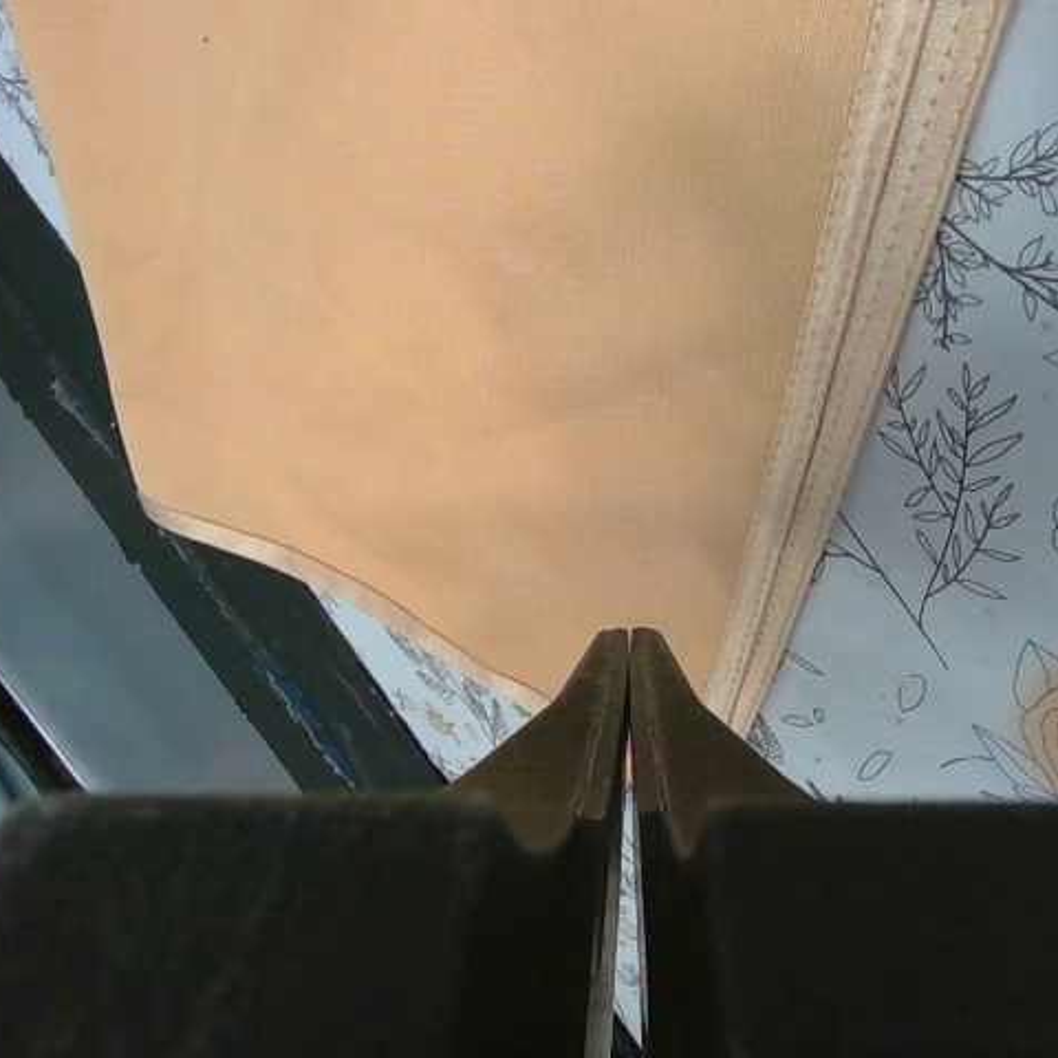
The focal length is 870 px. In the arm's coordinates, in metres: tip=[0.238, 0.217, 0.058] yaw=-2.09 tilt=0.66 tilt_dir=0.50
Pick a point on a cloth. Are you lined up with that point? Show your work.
Cloth: at (501, 303)
Spot straight below the gripper: (752, 535)
Offset right in the image ≈ -0.064 m
Offset up in the image ≈ 0.039 m
Image right, in the arm's axes = (cos(yaw), sin(yaw)) = (cos(-2.09), sin(-2.09)) = (-0.496, -0.868)
Image up, in the arm's axes = (-sin(yaw), cos(yaw)) = (0.868, -0.496)
Move = offset right · image right + offset up · image up = -0.064 · (-0.496, -0.868) + 0.039 · (0.868, -0.496) = (0.066, 0.036) m
Target = tip + move = (0.238, 0.217) + (0.066, 0.036) = (0.304, 0.253) m
Length of the move = √(0.066² + 0.036²) = 0.075 m
Lined up (within 0.02 m)? 0.075 ≥ 0.02, so no
